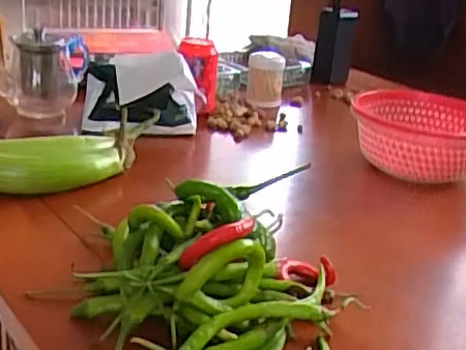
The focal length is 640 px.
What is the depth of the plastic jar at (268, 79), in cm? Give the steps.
Opposite edges: (267, 51), (264, 108)
True span ≈ 9.1 cm
Apparent span = √((267 - 264)² + (108 - 51)²) = 57 px
Depth = focal length × true span / apparent span = 640 × 9.1 / 57 = 102.2 cm
